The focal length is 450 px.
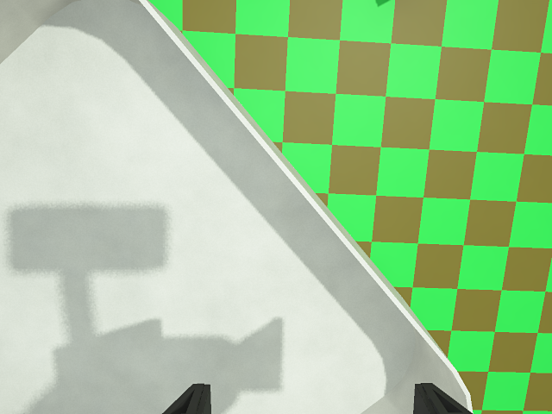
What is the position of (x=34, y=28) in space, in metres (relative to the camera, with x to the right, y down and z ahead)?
(-0.131, -0.097, 0.248)

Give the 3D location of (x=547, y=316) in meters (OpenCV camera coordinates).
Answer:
(0.182, 0.073, 0.300)

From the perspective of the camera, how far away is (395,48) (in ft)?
0.854

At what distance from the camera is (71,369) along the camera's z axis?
294 mm

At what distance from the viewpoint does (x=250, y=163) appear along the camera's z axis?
0.882 ft

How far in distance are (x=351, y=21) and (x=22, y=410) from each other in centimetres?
32.1

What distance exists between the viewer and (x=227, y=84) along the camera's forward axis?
0.262 m

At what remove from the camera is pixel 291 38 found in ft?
0.845

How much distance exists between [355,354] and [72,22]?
10.32 inches

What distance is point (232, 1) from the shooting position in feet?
0.828

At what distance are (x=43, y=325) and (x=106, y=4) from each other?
197 mm

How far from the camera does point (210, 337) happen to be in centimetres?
29.2

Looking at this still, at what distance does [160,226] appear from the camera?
275mm

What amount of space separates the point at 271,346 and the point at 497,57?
0.737 ft
